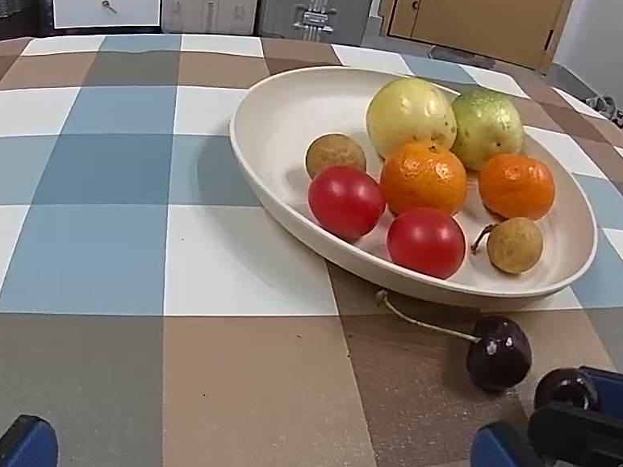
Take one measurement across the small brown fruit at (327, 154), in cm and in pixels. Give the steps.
True span ≈ 3.2 cm
Endpoints: (305, 158), (363, 150)
Span in the image = sqrt((363 - 305)^2 + (158 - 150)^2) = 59 px
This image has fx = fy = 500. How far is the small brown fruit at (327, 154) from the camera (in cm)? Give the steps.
Depth = focal length * true span / span in the image = 500 * 3.2 / 59 = 27.1 cm
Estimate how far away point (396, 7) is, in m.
2.327
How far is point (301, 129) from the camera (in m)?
0.315
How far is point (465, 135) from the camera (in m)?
0.292
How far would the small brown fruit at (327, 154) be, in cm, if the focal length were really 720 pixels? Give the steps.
Depth = focal length * true span / span in the image = 720 * 3.2 / 59 = 39.1 cm
